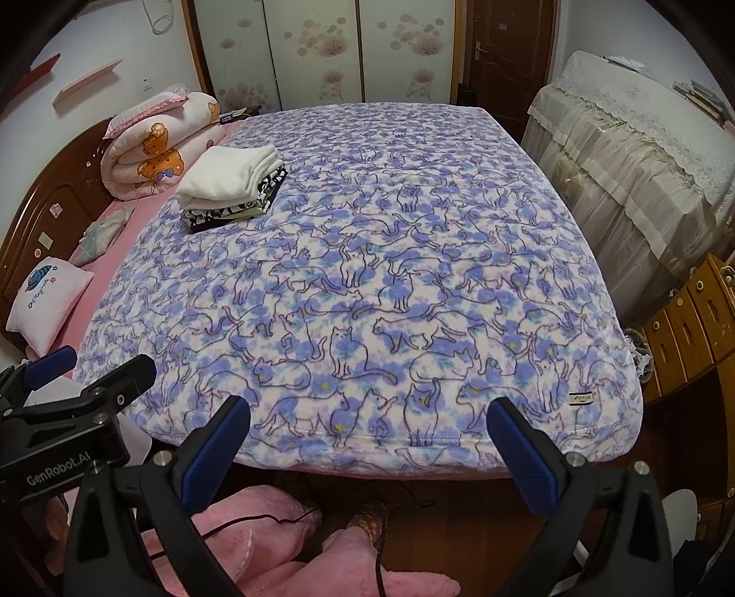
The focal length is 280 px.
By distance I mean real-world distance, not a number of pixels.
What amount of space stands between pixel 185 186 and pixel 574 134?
180.1cm

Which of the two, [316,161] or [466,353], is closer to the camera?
[466,353]

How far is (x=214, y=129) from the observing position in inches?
46.49

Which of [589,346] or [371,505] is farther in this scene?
[371,505]

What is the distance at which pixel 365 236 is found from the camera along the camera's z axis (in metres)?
0.66

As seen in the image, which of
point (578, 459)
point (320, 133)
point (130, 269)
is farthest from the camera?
point (320, 133)

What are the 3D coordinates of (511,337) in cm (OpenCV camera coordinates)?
(27.3, 4.0, 49.2)

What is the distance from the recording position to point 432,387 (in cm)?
45.4

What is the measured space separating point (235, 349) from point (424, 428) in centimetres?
37.9

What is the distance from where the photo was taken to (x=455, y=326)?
513mm

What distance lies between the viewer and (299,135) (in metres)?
1.10

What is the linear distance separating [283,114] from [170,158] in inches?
29.96

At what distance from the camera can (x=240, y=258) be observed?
64.7 cm

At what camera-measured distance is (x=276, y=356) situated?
502 millimetres

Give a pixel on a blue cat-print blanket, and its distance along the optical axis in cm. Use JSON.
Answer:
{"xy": [391, 276], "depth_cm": 58.6}

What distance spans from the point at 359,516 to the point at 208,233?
0.98 meters

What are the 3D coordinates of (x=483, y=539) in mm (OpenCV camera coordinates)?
(433, 838, 746)

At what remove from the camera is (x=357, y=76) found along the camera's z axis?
1.63 metres
